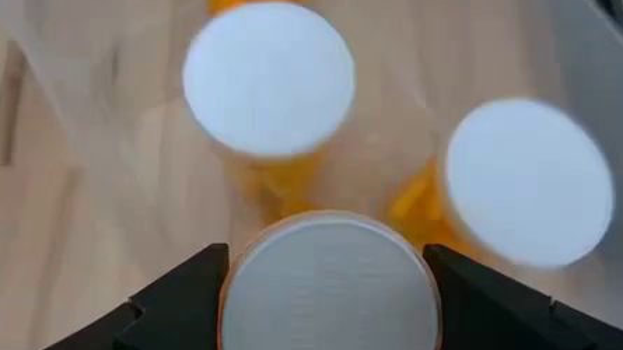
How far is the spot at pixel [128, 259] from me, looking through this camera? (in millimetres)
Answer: 170 millimeters
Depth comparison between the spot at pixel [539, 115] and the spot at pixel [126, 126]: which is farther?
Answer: the spot at pixel [126, 126]
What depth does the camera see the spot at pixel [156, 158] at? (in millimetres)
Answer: 182 millimeters
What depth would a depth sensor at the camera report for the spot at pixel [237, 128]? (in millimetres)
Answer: 116 millimeters
